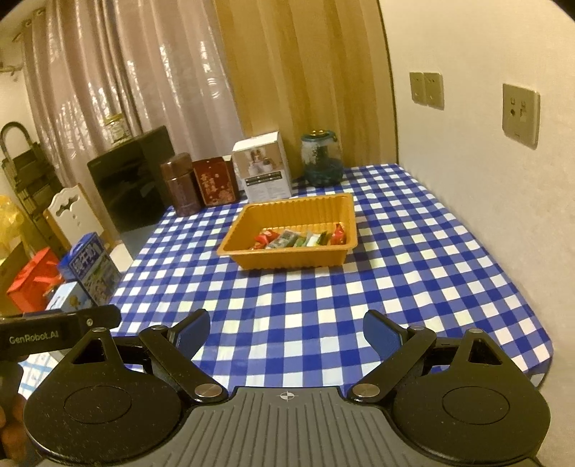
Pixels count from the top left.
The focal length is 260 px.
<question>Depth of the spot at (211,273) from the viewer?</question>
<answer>About 0.568 meters.</answer>
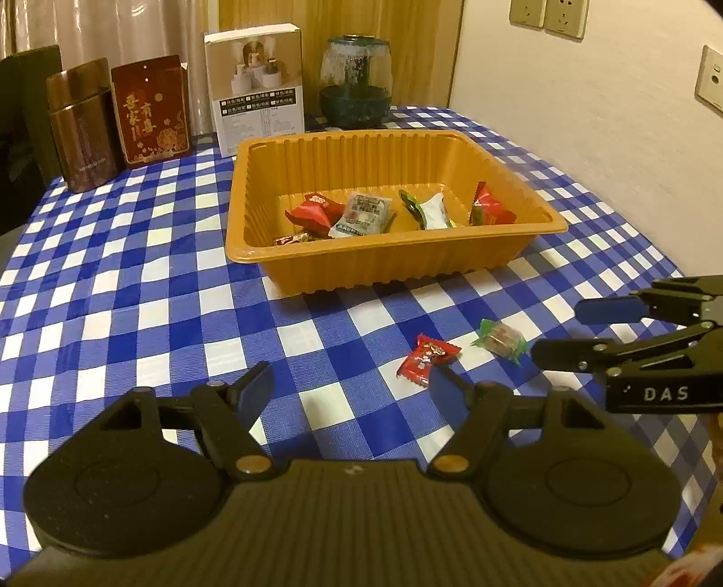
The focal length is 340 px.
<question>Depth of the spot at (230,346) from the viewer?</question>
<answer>About 0.224 meters.</answer>
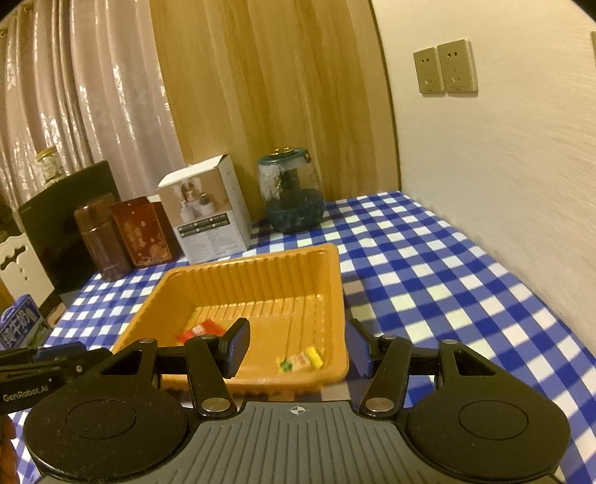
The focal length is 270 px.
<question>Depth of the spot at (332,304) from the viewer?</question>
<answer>About 0.274 meters.</answer>
